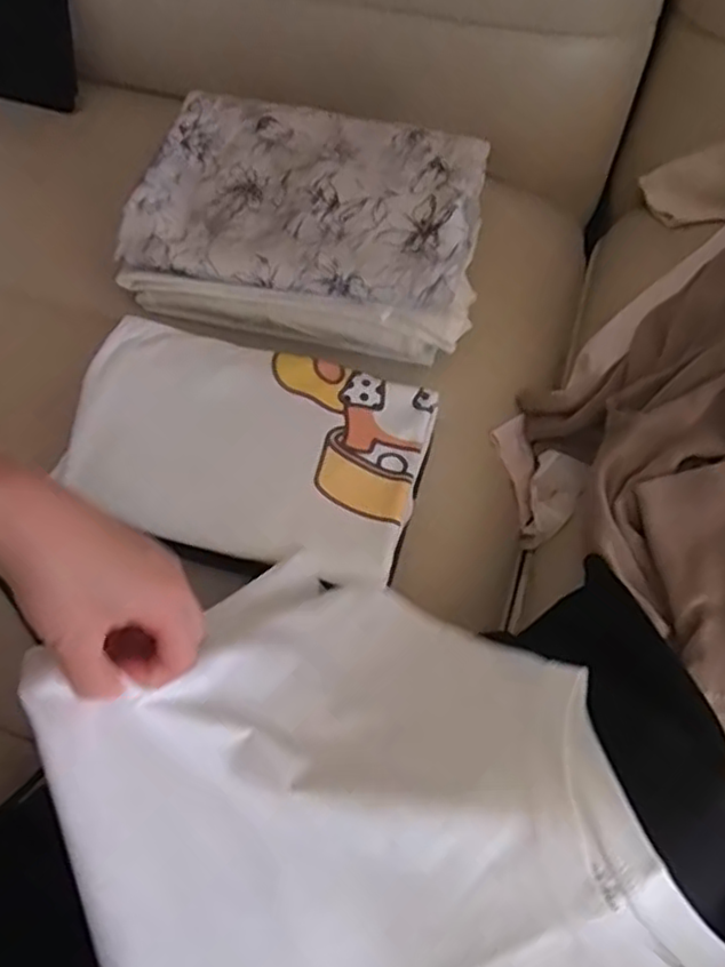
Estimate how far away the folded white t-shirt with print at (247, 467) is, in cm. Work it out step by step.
Opposite edges: (77, 407), (417, 490)
Actual span: about 24.7 cm
Apparent span = sqrt((417 - 77)^2 + (490 - 407)^2) = 350 px
Focal length: about 750 px
Distance from the camera = focal length * actual span / apparent span = 750 * 24.7 / 350 = 52.9 cm
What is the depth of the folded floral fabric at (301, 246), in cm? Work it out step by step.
Opposite edges: (118, 227), (475, 295)
Actual span: about 30.1 cm
Apparent span = sqrt((475 - 118)^2 + (295 - 227)^2) = 363 px
Distance from the camera = focal length * actual span / apparent span = 750 * 30.1 / 363 = 62.2 cm
